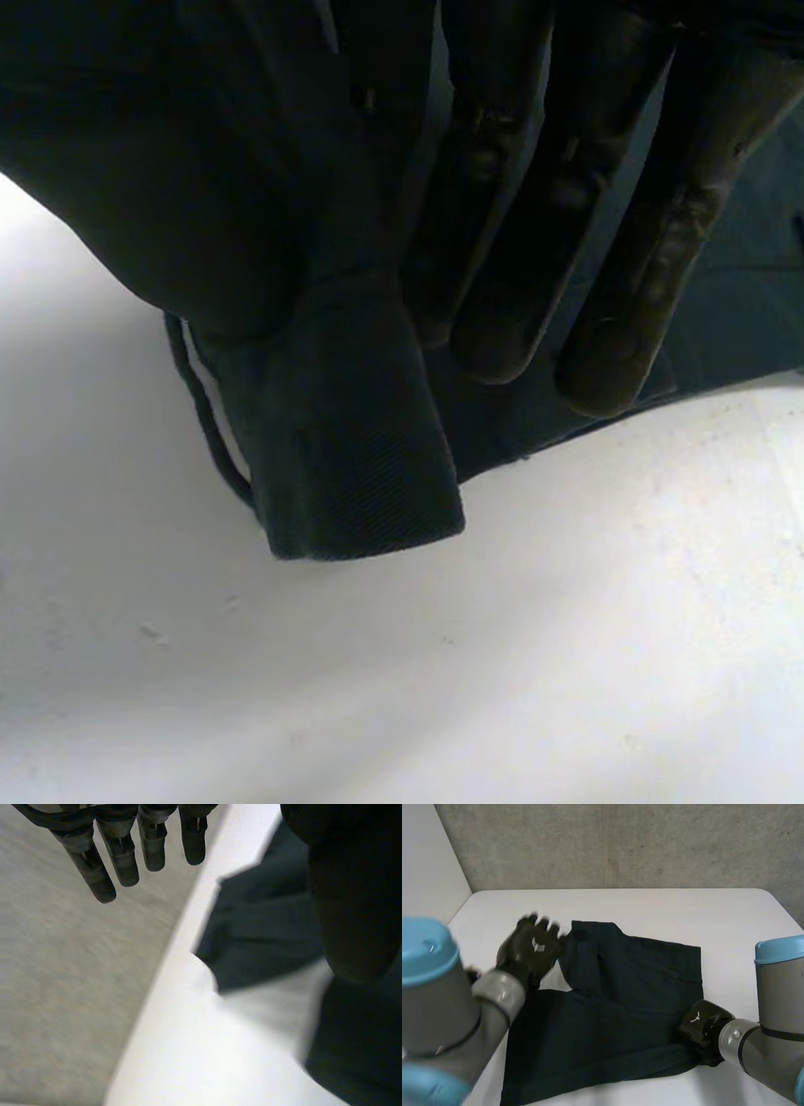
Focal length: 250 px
i need the depth for the spot at pixel (65, 860)
Give it in mm. Roughly is fine.
609
am i right that the spot at pixel (155, 1058) is further from camera than the spot at pixel (144, 983)
(yes/no)
no
Quick one: depth of the spot at pixel (271, 822) in mm? Roughly is fine.
527
Quick one: depth of the spot at pixel (18, 1008) in mm? Roughly is fine.
582
